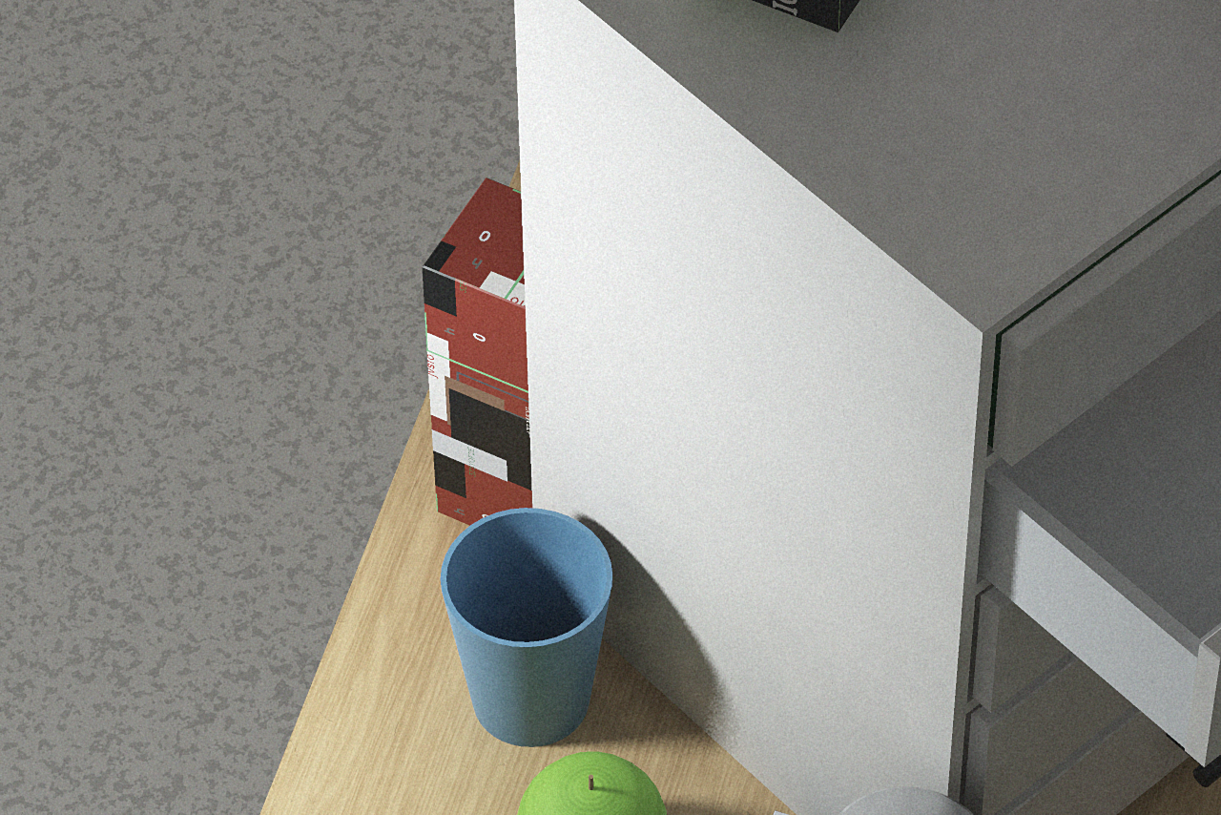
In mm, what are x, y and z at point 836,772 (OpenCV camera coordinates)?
(111, 179, 2505)

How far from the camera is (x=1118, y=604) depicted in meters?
2.217

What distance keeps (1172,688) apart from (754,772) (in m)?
0.406

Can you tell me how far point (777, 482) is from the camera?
2377 mm

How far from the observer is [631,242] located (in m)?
2.357

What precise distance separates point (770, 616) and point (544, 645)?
4.66 inches

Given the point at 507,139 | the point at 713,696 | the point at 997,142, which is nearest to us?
the point at 997,142

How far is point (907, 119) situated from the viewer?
2.220m

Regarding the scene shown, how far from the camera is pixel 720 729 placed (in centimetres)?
258.6

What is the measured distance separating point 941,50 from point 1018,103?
1.78 inches

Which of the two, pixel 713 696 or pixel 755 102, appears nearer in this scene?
pixel 755 102

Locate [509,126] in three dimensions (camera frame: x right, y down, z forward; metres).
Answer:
(-0.079, -0.220, 3.993)

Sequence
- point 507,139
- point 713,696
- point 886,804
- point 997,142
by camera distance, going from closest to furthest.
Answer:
point 997,142, point 886,804, point 713,696, point 507,139

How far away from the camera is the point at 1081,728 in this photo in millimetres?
2455

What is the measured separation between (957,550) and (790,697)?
9.72 inches

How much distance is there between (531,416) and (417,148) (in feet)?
4.745

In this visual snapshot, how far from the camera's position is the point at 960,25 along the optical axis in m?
2.254

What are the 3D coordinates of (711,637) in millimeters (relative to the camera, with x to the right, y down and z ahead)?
(50, 114, 2532)

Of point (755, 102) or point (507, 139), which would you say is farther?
point (507, 139)

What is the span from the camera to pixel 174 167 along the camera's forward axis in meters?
3.971

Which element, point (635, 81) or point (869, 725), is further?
point (869, 725)

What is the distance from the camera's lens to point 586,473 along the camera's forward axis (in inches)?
100.01

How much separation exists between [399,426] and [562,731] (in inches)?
48.64
